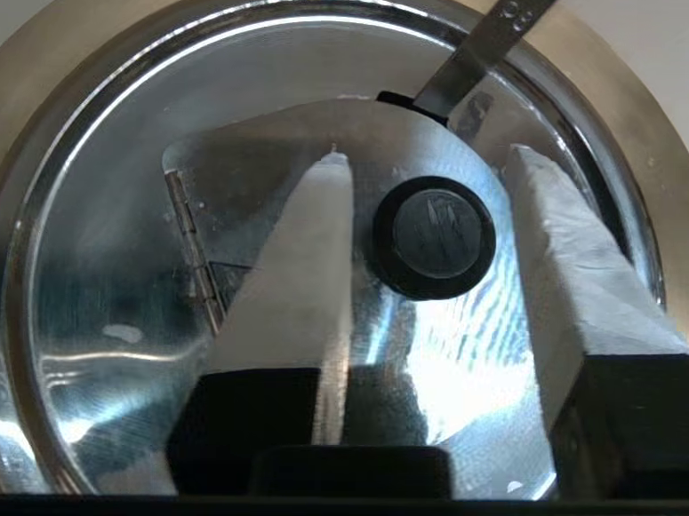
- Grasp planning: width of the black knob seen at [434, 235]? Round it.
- 4 cm
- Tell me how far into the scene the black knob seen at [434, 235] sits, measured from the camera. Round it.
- 20 cm
